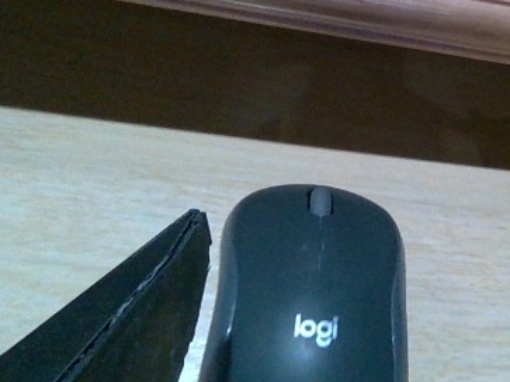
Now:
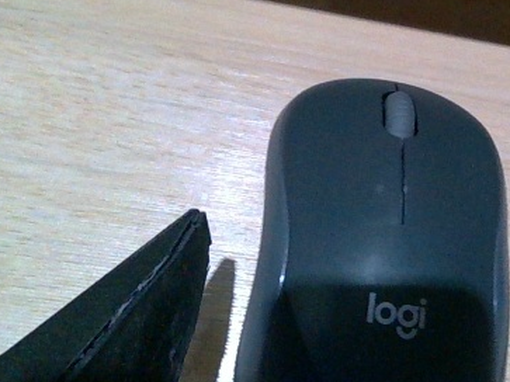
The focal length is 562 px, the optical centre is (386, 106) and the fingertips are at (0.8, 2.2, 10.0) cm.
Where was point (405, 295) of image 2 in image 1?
[322, 315]
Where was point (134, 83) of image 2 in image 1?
[115, 200]
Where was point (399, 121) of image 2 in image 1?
[320, 205]
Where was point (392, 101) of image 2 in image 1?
[315, 193]
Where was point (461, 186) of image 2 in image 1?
[366, 245]
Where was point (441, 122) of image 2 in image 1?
[352, 206]
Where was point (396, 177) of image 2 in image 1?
[317, 239]
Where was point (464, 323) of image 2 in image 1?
[368, 337]
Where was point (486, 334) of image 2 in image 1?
[385, 348]
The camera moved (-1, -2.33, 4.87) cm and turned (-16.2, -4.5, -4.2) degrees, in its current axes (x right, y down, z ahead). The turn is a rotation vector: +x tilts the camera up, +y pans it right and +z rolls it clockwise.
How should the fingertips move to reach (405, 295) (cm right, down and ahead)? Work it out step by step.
In image 1: (322, 315)
Lens distortion: small
With the camera's turn undone = (322, 315) rotated by (16.2, 4.5, 4.2) degrees = (361, 143)
Parallax in y = 143 - 295 = -152 px
Pixels from centre = 143 - 106 = 37 px
Depth = (focal length * move down - pixels from centre * move ahead) / parallax = (562 * (-2.33) - 37 * 4.87) / (-152) = (-1309.46 - 180.19) / (-152) = -1489.65 / (-152) = 9.8 cm
Right of the camera = (x - centre x) * depth / focal length = (405 - 386) * 9.8 / 562 = 0.3 cm
Down from the camera = (y - centre y) * depth / focal length = (295 - 106) * 9.8 / 562 = 3.3 cm
From the fingertips = (right, down, depth) - fingertips = (0.3, 3.3, 9.8) - (0.8, 2.2, 10.0) = (-0.5, 1.1, -0.2) cm
Is that point where the fingertips would close? yes
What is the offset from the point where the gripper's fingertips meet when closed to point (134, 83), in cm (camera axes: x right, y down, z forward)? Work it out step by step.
In image 1: (115, 200)
Lens distortion: small
With the camera's turn undone = (115, 200) rotated by (16.2, 4.5, 4.2) degrees = (168, 22)
Parallax in y = 22 - 83 = -61 px
Pixels from centre = 22 - 106 = -84 px
Depth = (focal length * move down - pixels from centre * move ahead) / parallax = (562 * (-2.33) - (-84) * 4.87) / (-61) = (-1309.46 - (-409.08)) / (-61) = -900.38 / (-61) = 14.8 cm
Right of the camera = (x - centre x) * depth / focal length = (134 - 386) * 14.8 / 562 = -6.6 cm
Down from the camera = (y - centre y) * depth / focal length = (83 - 106) * 14.8 / 562 = -0.6 cm
From the fingertips = (right, down, depth) - fingertips = (-6.6, -0.6, 14.8) - (0.8, 2.2, 10.0) = (-7.4, -2.8, 4.8) cm
Is that point where the fingertips would close? no
